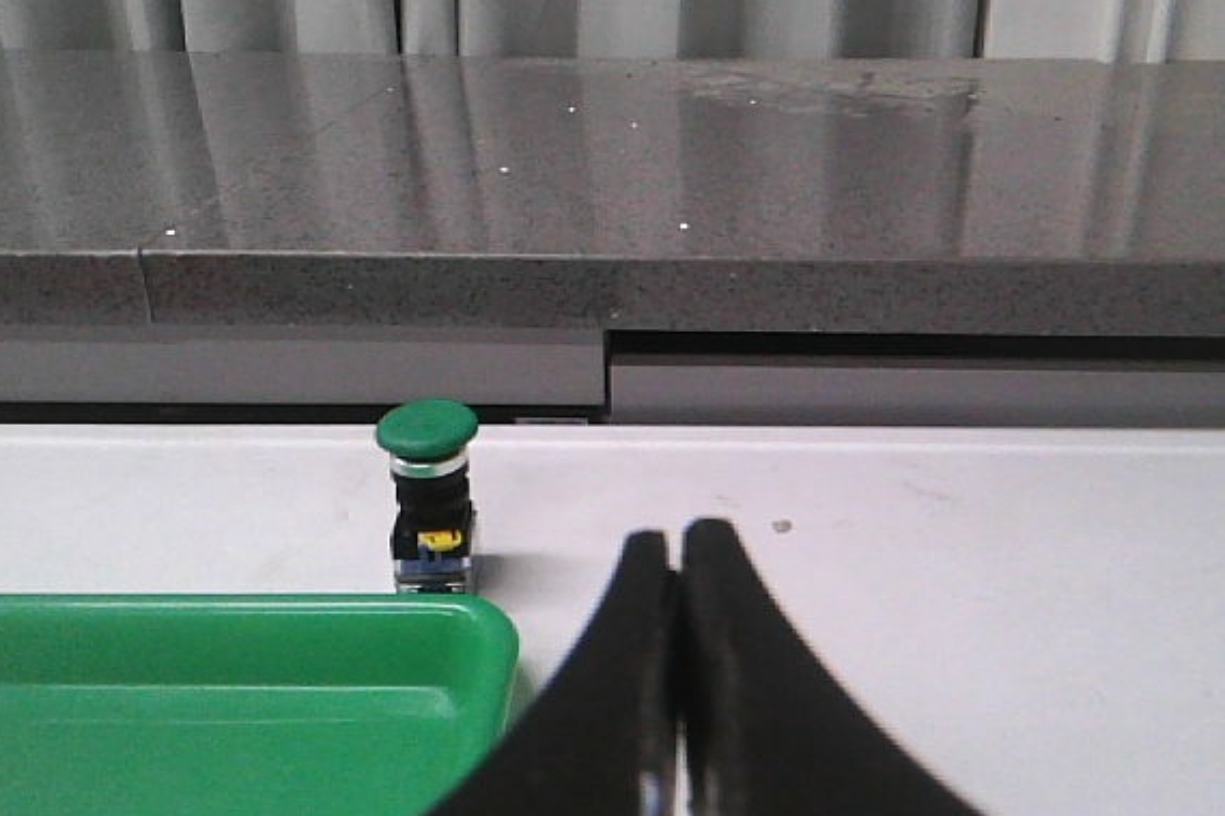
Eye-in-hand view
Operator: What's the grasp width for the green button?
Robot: 0.037 m
